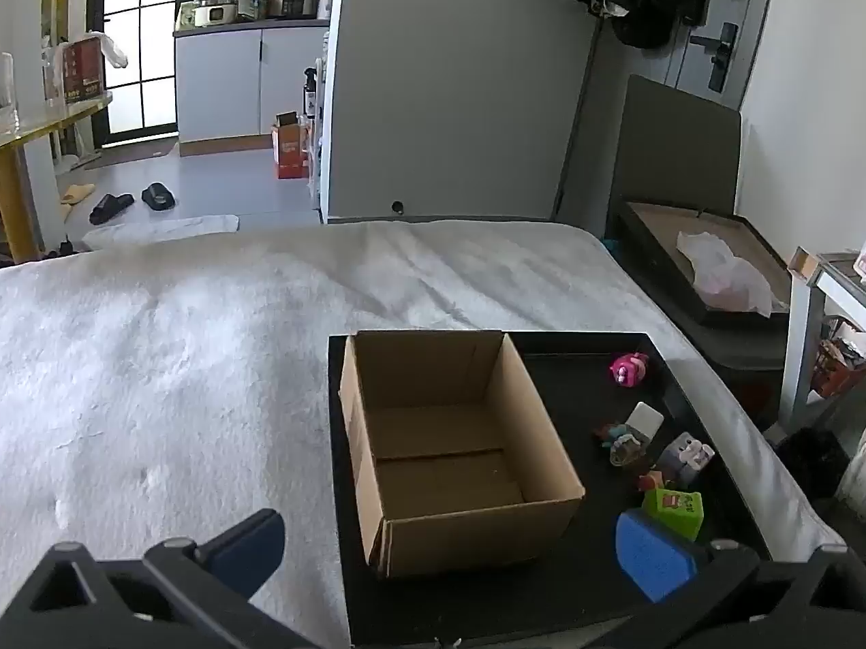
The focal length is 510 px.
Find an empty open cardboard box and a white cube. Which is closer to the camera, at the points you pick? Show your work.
Empty open cardboard box: at (452, 442), depth ≈ 48.5 cm
White cube: at (644, 420), depth ≈ 54.4 cm
Compare the depths: 48.5 < 54.4
Closer to the camera: empty open cardboard box
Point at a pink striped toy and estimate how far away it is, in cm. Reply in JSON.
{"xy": [629, 369], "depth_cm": 58.4}
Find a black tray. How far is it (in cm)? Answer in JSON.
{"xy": [595, 579], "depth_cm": 41.0}
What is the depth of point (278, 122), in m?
2.033
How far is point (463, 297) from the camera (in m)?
0.723
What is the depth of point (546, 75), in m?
1.568
